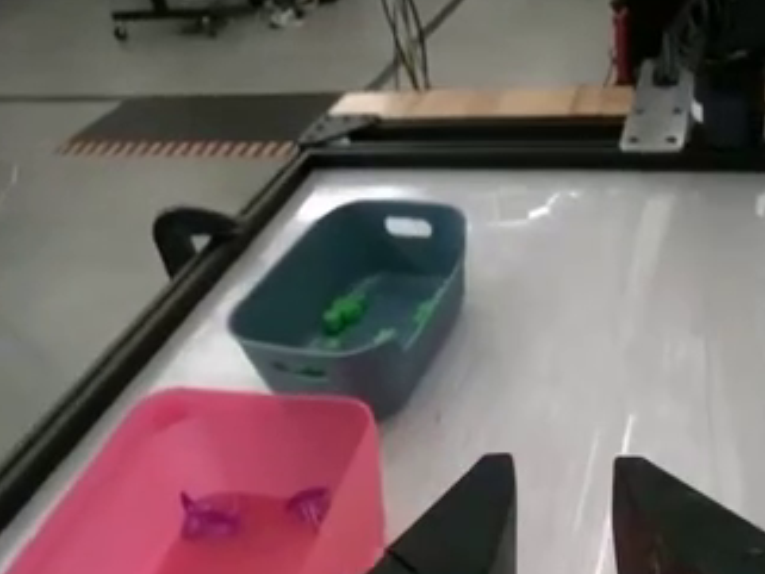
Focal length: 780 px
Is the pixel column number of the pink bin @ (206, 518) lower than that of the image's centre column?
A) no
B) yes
B) yes
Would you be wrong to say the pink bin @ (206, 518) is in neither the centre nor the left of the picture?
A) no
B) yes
B) yes
